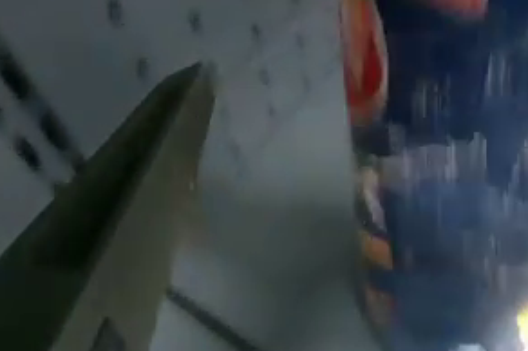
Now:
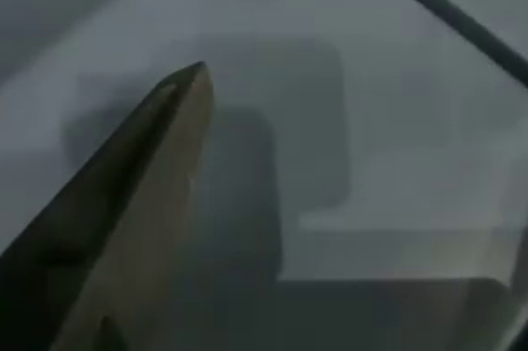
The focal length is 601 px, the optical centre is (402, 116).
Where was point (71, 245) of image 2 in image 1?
on the gripper
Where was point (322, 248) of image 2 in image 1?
out of view
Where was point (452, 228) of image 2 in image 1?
out of view
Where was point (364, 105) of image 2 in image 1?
out of view
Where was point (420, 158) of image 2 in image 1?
out of view
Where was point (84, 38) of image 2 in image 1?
out of view
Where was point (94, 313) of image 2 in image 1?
on the gripper
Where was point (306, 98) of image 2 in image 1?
out of view
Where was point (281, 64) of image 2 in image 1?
out of view
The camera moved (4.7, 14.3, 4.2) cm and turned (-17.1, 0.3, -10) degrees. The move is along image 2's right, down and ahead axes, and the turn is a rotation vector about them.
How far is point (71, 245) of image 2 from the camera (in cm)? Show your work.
In image 1: it moves with the camera, so can't triangulate
Depth ≈ 8.2 cm
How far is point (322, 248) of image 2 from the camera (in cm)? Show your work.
In image 1: out of view, so can't triangulate
Depth ≈ 14.2 cm
